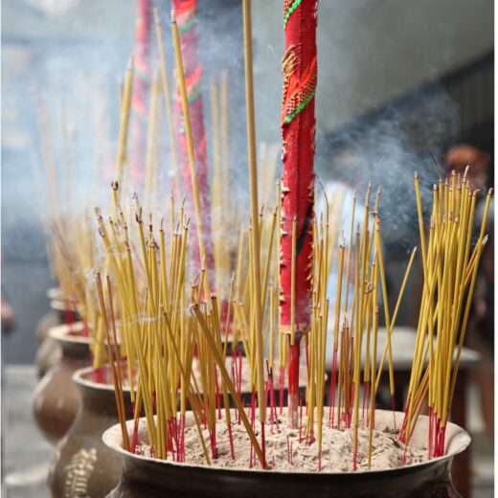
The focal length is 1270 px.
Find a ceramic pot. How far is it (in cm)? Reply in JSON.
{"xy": [60, 384], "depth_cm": 252.8}
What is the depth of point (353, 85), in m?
1.976
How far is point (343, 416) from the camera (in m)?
1.745
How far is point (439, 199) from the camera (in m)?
1.663
